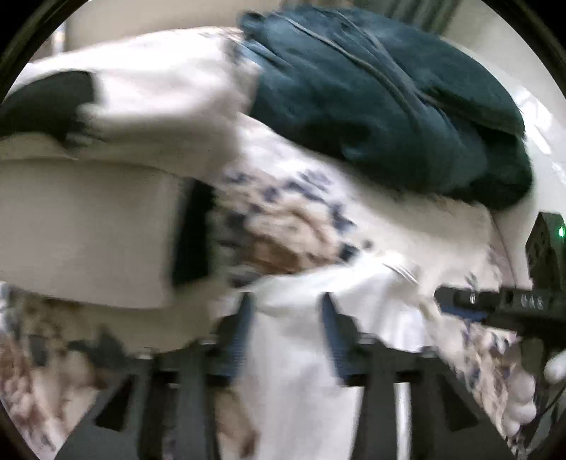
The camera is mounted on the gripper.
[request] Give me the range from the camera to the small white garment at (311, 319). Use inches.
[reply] 6.8in
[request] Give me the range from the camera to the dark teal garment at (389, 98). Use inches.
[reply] 7.8in
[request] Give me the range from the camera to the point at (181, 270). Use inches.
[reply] 6.5in
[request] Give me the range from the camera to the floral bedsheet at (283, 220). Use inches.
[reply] 8.4in
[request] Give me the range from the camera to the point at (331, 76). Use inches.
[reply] 8.8in
